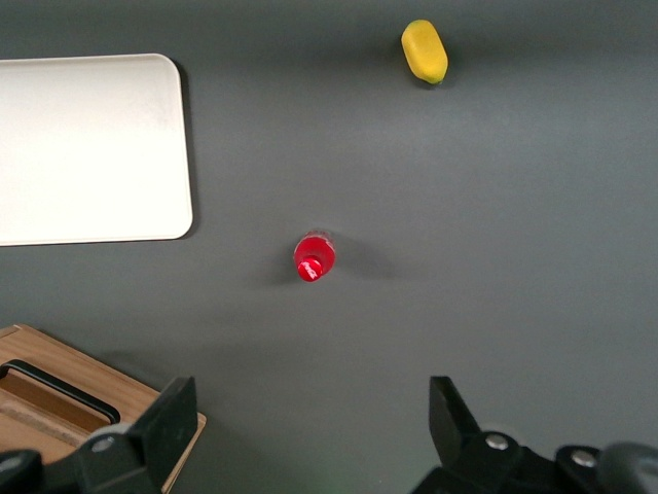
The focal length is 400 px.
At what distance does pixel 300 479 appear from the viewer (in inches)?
26.68

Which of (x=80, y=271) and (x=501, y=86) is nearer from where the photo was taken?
(x=501, y=86)

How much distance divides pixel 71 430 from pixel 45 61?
51.9 cm

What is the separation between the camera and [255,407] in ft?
2.16

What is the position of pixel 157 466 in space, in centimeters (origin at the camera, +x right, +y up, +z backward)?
(-5.1, -6.3, -11.3)

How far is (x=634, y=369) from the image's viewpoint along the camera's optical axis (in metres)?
0.65

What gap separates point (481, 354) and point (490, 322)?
0.06 m

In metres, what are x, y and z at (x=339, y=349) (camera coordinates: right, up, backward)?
(0.010, -0.165, -0.643)

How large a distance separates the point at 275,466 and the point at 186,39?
2.276ft

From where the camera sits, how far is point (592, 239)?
618 millimetres

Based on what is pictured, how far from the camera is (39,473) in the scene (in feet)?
0.32

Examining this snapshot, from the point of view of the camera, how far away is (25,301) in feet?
2.07

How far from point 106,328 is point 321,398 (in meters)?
0.37

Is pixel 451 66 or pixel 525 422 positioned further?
pixel 525 422

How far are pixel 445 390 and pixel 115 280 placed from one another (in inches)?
24.81

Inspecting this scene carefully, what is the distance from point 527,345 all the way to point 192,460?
59.5cm

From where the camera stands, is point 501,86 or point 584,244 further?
point 584,244

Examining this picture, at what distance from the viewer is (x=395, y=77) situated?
0.58m

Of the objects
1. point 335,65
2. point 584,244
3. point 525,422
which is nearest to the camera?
point 335,65

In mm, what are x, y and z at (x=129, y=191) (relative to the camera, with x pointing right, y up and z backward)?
(-313, 85, -602)

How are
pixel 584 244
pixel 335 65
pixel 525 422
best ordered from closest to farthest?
1. pixel 335 65
2. pixel 584 244
3. pixel 525 422

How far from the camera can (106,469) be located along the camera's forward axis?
0.291ft

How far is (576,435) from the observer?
66.9 cm
